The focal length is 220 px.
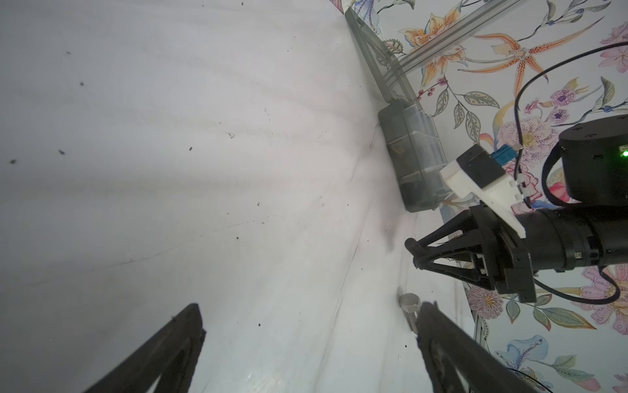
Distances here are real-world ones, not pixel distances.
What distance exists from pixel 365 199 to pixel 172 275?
23.7 centimetres

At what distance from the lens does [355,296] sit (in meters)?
0.228

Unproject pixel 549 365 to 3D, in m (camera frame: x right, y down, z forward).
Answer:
(0.603, 0.412, 0.556)

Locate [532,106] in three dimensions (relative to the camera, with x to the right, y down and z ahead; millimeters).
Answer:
(554, -199, 550)

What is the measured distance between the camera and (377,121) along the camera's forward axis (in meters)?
0.422

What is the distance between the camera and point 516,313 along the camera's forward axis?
1.936ft

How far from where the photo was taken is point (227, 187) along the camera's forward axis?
15.2cm

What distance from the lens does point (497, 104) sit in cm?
59.0

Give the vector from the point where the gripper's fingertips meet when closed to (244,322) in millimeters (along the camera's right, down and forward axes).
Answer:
(-41, 26, 44)

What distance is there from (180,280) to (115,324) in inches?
1.12

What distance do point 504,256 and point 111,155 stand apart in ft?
1.077

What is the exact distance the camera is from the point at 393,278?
304mm

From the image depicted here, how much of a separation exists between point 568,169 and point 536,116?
1.590 ft

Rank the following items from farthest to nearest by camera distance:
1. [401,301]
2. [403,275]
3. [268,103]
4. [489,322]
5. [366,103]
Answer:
[489,322] > [366,103] > [403,275] > [401,301] > [268,103]

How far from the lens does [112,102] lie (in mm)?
116

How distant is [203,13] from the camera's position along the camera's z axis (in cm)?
17.7

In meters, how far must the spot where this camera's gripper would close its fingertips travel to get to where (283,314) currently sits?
0.076

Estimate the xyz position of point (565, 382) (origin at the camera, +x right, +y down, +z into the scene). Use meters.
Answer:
(0.624, 0.439, 0.541)

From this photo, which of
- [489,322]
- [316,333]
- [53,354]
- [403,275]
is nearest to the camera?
[53,354]

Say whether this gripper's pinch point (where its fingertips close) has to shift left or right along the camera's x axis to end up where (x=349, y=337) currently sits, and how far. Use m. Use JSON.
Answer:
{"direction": "right", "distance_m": 0.036}

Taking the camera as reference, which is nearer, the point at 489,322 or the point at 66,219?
the point at 66,219

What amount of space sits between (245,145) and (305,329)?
0.143m

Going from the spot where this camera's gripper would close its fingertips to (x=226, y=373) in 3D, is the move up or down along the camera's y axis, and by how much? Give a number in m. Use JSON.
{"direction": "down", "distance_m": 0.045}

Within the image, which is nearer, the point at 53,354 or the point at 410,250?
the point at 53,354

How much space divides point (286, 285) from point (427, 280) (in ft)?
1.090

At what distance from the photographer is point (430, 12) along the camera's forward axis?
1.853ft
